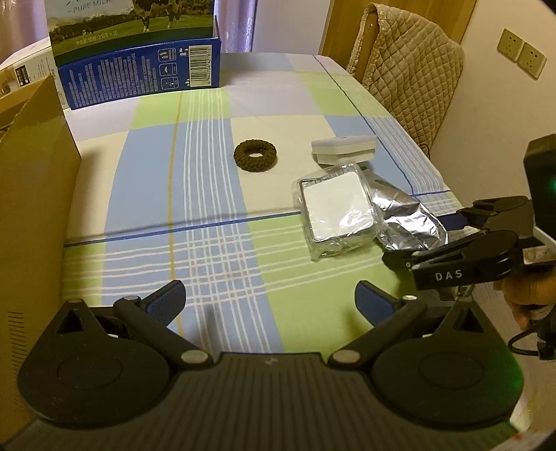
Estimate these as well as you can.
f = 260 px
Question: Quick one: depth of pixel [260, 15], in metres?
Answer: 0.964 m

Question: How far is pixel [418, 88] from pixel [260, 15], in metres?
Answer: 0.846 m

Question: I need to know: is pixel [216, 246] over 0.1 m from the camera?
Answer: yes

